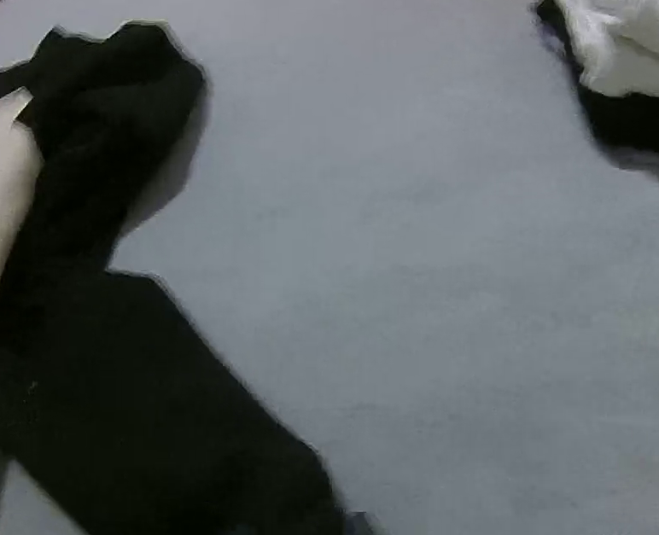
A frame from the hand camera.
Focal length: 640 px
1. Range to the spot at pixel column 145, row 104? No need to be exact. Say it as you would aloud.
Two hundred ninety-two millimetres.
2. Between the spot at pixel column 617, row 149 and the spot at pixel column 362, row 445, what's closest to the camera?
The spot at pixel column 362, row 445.
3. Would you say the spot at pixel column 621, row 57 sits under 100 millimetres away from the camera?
No.
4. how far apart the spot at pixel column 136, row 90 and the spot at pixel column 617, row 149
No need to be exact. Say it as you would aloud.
Two hundred thirty-five millimetres.
